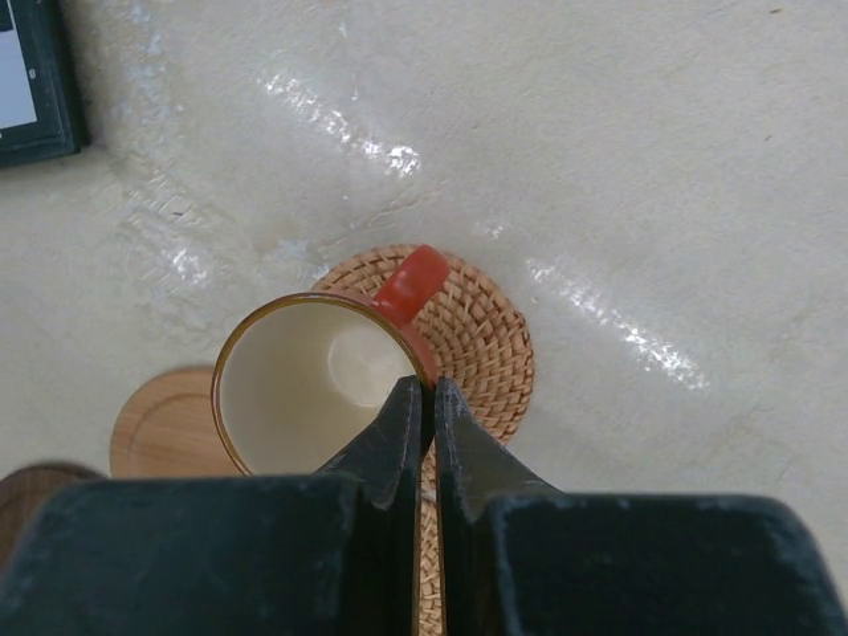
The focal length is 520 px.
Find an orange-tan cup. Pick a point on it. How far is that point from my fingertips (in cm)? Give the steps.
Where the fingertips would meet: at (429, 388), depth ≈ 14.9 cm
Orange-tan cup: at (308, 370), depth ≈ 17.6 cm
Ahead = object depth − fingertip depth = 17.6 − 14.9 = 2.7 cm
Right of the fingertips ≈ -4.1 cm
Down from the fingertips ≈ -0.3 cm
Total distance = √(ahead² + right² + down²) = √(2.7² + (-4.1)² + (-0.3)²) = 4.9 cm
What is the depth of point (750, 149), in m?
0.20
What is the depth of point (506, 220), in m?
0.22
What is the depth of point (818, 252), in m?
0.21
